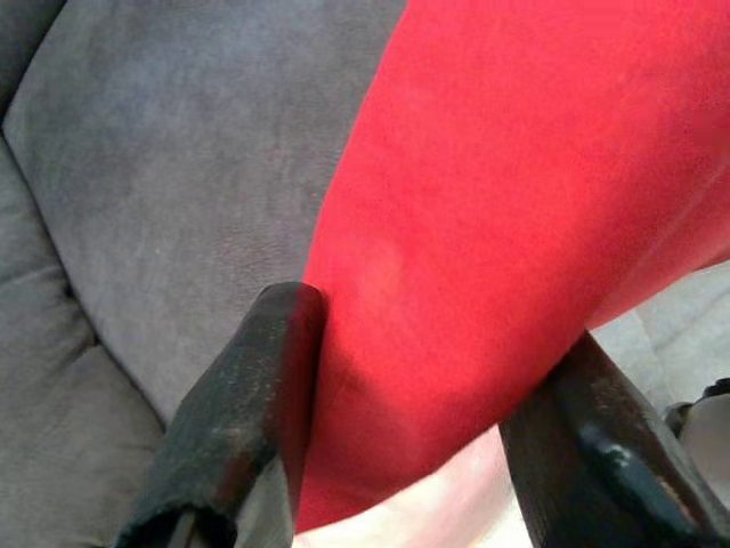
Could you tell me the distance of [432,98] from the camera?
0.237 ft

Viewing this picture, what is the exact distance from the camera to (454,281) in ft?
0.205

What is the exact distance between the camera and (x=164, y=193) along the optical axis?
0.350m

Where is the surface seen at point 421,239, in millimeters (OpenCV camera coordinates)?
(8, -5, 69)

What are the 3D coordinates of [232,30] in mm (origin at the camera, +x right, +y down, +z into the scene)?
(-98, -178, 344)

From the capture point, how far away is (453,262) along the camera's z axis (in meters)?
0.063

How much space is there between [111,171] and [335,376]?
1.246ft

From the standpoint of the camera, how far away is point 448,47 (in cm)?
7.0

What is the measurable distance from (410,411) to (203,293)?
29.3 cm

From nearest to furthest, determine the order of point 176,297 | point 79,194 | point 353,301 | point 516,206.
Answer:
point 516,206 → point 353,301 → point 176,297 → point 79,194

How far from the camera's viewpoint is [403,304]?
0.070 m

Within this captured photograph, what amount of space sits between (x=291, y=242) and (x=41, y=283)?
0.773 ft

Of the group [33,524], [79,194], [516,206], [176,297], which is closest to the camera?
[516,206]

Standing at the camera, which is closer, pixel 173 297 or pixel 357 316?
pixel 357 316

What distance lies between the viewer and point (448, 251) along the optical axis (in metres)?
0.064

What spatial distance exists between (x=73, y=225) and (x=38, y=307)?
74mm

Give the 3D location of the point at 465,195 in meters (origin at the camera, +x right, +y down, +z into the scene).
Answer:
(0.014, -0.010, 0.064)

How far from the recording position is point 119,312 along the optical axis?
14.17 inches

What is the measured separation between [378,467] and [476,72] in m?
0.063

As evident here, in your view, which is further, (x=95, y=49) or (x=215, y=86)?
(x=95, y=49)

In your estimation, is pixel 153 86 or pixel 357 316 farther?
pixel 153 86

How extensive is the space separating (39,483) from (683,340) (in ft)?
2.374

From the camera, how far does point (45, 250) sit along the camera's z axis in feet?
1.393
